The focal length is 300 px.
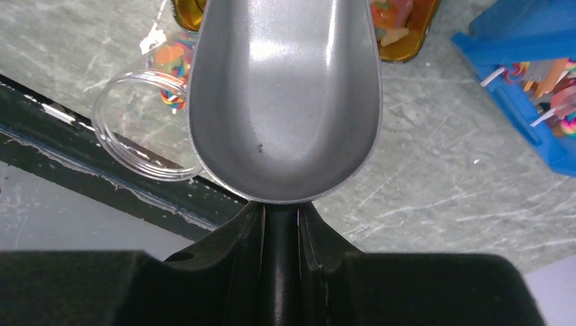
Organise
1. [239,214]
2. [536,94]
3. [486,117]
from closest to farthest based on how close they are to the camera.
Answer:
1. [239,214]
2. [536,94]
3. [486,117]

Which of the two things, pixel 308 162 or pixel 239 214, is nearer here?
pixel 239 214

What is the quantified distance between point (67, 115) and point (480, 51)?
38.7 centimetres

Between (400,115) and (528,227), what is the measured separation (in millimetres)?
262

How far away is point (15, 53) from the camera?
273mm

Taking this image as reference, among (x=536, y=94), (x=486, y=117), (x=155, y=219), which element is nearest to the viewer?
(x=536, y=94)

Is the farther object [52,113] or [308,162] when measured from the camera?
[52,113]

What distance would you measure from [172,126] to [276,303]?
0.266 meters

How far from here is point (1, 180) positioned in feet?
1.229

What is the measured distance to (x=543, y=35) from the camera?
6.28 inches

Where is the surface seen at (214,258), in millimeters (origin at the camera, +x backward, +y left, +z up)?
(-66, 18, -22)

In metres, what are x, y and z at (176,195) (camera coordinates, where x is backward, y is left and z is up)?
(-0.378, 0.150, -0.043)

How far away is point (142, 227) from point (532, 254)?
22.26 inches

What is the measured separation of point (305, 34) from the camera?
14.5cm

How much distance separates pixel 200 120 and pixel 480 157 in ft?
1.023

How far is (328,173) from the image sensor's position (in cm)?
13.1

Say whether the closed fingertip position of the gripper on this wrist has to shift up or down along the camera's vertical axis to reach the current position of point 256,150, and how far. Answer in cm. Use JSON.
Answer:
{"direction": "up", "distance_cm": 2.4}

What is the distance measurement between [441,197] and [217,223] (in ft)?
0.965

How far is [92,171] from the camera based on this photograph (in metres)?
0.357

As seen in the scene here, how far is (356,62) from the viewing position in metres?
0.136

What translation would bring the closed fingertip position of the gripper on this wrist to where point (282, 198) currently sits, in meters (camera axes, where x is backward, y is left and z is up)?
(0.027, -0.001, 0.003)

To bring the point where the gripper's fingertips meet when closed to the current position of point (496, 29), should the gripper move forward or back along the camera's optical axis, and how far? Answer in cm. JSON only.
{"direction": "forward", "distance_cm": 5.0}

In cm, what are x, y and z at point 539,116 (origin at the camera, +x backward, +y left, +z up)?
(-22.4, -19.0, 3.5)

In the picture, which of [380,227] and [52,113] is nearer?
[52,113]

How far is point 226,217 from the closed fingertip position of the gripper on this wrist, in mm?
271

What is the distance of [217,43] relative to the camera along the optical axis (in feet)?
0.433

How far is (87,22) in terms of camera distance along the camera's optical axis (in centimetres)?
25.2
